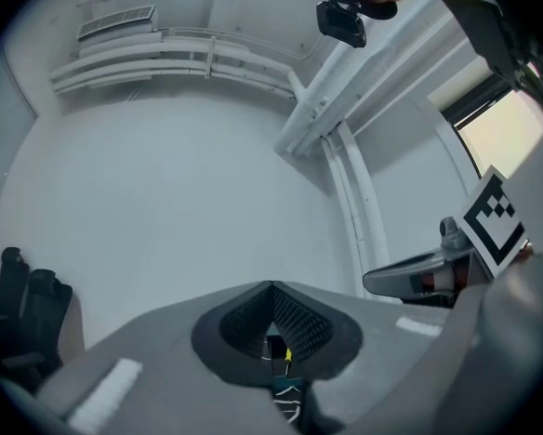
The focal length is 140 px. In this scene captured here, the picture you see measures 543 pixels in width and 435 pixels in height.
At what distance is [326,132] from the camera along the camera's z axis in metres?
0.93

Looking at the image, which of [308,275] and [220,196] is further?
[308,275]

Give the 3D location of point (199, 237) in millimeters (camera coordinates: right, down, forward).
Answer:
(-426, 122, 774)

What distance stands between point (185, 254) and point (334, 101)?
1.33 metres

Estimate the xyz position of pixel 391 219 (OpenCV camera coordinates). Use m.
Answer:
(0.804, 0.024, 0.773)

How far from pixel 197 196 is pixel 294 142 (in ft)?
3.08

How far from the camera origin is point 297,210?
43.34 inches

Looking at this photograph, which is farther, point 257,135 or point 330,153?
point 257,135

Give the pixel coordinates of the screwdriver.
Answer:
(287, 354)

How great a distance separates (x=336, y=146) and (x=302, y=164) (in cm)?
37.1

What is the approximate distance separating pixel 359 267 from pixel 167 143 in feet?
5.19

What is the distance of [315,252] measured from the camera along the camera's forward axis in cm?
107.1

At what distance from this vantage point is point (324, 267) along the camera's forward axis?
106.8cm

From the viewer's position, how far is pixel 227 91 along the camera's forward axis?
1.16 m

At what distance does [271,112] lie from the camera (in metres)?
1.30

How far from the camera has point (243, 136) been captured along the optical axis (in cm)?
108.0

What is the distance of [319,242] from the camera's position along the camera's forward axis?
110.8cm

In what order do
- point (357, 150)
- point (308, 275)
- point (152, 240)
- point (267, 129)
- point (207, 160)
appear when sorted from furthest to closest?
point (267, 129), point (308, 275), point (207, 160), point (357, 150), point (152, 240)
